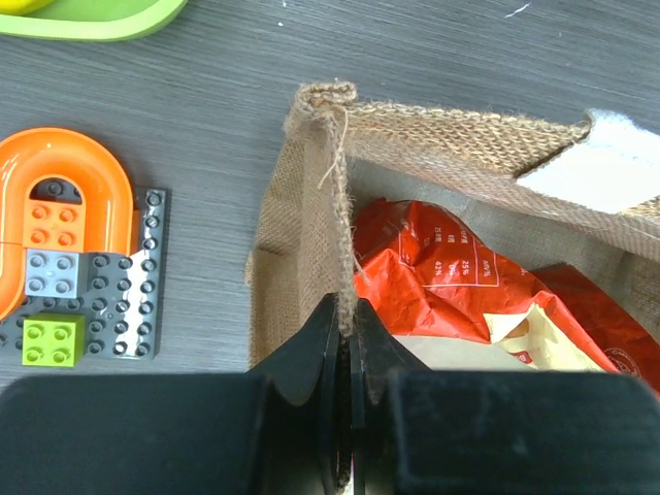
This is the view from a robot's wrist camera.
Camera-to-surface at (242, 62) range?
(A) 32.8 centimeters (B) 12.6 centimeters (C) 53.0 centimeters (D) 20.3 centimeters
A
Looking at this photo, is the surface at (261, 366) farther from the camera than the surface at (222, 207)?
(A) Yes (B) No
B
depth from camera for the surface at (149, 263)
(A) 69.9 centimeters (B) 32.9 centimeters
B
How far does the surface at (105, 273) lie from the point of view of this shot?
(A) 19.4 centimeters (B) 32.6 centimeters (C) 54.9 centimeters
B
